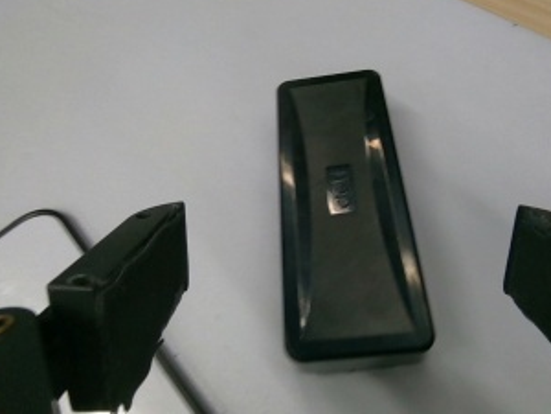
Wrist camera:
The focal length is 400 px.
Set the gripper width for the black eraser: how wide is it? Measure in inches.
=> 1.9 inches
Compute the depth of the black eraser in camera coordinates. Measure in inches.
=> 5.8 inches
